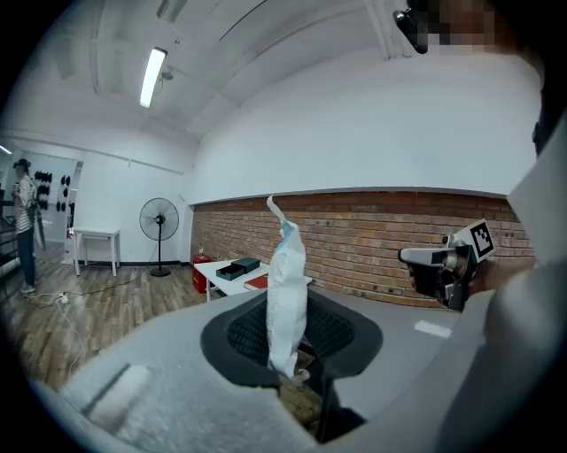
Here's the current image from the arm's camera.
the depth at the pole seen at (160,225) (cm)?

It's roughly 203.2 cm from the lens.

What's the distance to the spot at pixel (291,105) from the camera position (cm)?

The spot at pixel (291,105) sits about 114.1 cm away.

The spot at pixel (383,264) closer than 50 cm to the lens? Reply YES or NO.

NO.

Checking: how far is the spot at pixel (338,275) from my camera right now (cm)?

That's 91.1 cm.

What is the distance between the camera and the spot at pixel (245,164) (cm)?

That's 145.4 cm.

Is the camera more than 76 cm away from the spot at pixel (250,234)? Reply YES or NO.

YES.

